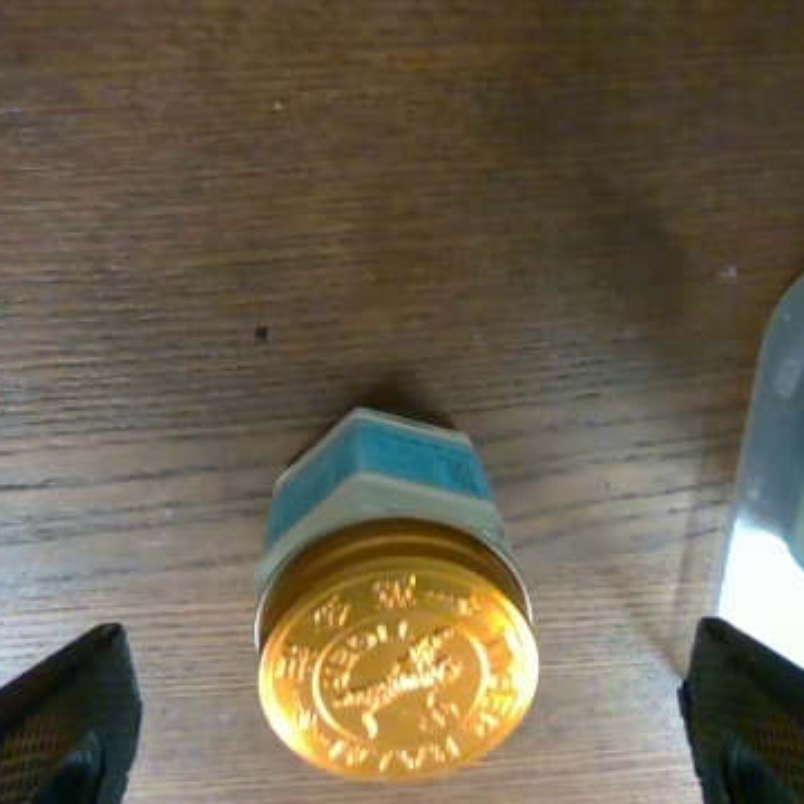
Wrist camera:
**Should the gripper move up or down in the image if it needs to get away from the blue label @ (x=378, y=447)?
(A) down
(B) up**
A

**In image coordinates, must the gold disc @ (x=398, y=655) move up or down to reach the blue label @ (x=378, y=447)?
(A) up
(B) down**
A

